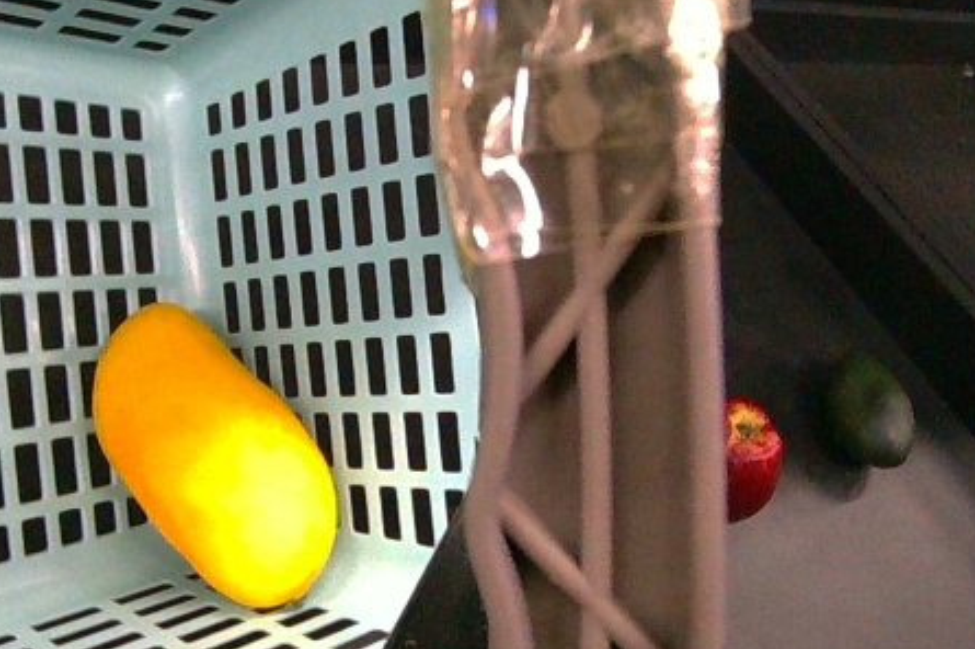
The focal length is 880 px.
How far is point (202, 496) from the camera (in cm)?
27.6
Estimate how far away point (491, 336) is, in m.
0.069
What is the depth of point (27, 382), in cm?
30.8
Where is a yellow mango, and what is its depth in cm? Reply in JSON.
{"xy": [213, 457], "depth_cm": 27.5}
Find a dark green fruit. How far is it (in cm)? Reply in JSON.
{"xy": [868, 415], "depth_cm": 69.0}
